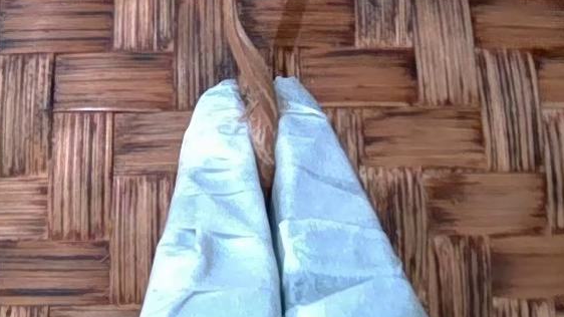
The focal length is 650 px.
1. depth from camera for the point at column 164, row 74
Around 5.8 in.
2. distance camera the point at column 110, row 165
Depth: 5.7 in.
3. How far away from the viewer does the point at column 129, row 287 sit?
That's 5.5 in.
4. How far is the point at column 138, row 225 from where the picture was taken?
About 5.6 in.
5. From where this photo was taken, how far away is the point at column 450, row 33?
About 6.0 in.
6. Judging from the image, how far is the point at column 138, row 225 from the point at column 129, row 287?
It's about 0.5 in.
7. The point at column 82, row 165 and the point at column 164, row 74: distance?
My estimate is 1.1 in.
